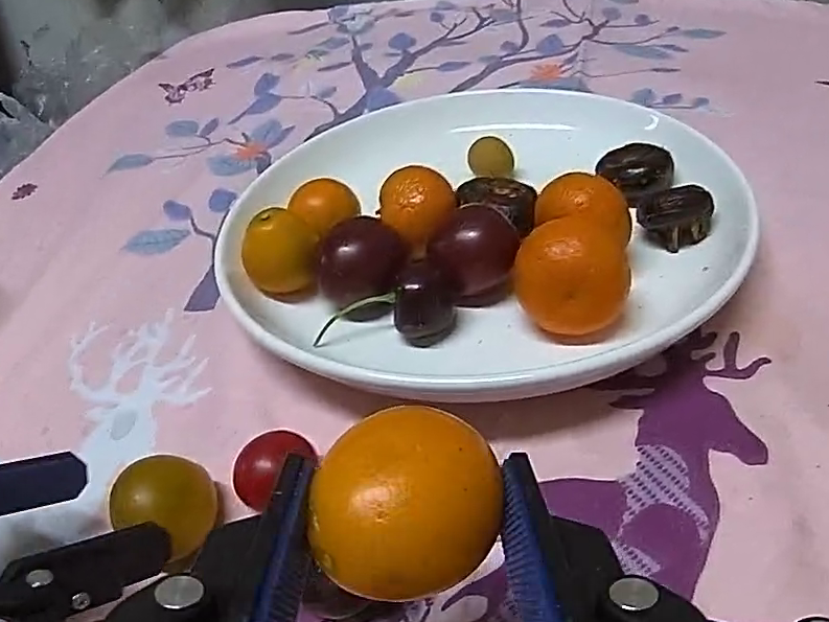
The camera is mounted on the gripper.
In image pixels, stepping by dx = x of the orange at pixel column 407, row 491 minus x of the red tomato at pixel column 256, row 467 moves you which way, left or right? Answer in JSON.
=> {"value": "right"}
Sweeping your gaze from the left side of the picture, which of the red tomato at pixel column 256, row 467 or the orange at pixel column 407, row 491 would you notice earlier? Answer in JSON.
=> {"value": "the red tomato"}
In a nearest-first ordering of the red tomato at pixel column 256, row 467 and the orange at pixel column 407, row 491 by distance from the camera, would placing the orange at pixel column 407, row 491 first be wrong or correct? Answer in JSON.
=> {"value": "correct"}
